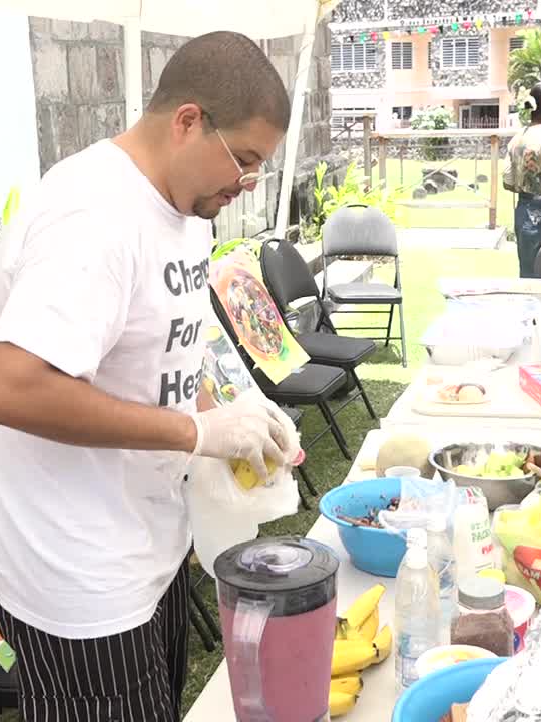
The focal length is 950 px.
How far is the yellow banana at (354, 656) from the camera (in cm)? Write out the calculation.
Opposite edges: (331, 658), (378, 658)
Physical size ≈ 7.4 cm
Apparent size = 378 - 331 = 47 px
Distance from the camera = focal length · physical size / apparent size = 950 · 7.4 / 47 = 149.6 cm
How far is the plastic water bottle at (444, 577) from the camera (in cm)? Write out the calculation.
Opposite edges: (434, 515), (450, 640)
Physical size ≈ 21.1 cm
Apparent size = √((450 - 434)² + (640 - 515)²) = 126 px
Distance from the camera = focal length · physical size / apparent size = 950 · 21.1 / 126 = 159.1 cm
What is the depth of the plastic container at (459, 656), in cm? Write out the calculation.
Opposite edges: (416, 675), (494, 653)
Physical size ≈ 12.2 cm
Apparent size = √((494 - 416)² + (675 - 653)²) = 81 px
Distance from the camera = focal length · physical size / apparent size = 950 · 12.2 / 81 = 143.1 cm
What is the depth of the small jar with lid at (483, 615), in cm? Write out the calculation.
Opposite edges: (483, 575), (483, 648)
Physical size ≈ 11.7 cm
Apparent size = 648 - 575 = 73 px
Distance from the camera = focal length · physical size / apparent size = 950 · 11.7 / 73 = 152.3 cm
